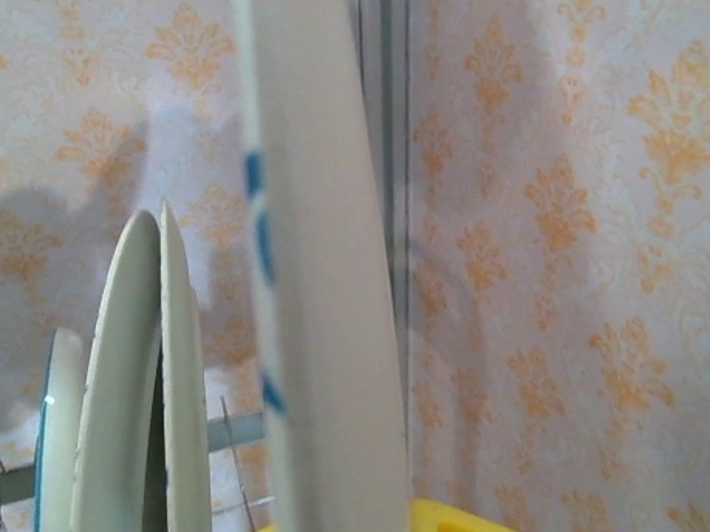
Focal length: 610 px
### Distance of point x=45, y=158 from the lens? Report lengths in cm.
42.8

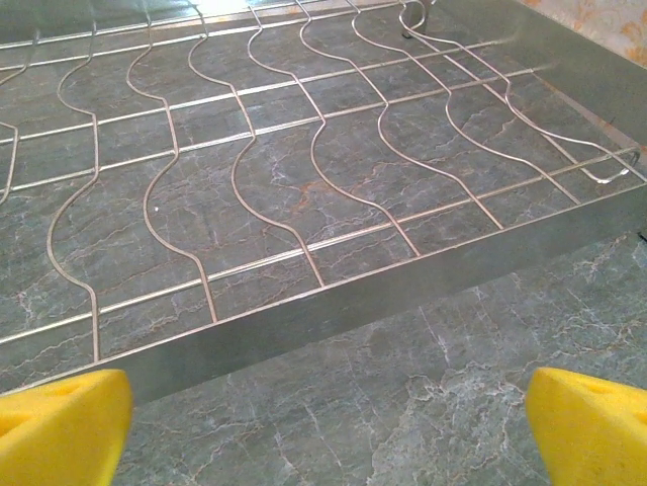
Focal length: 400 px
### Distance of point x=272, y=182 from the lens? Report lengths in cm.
23.8

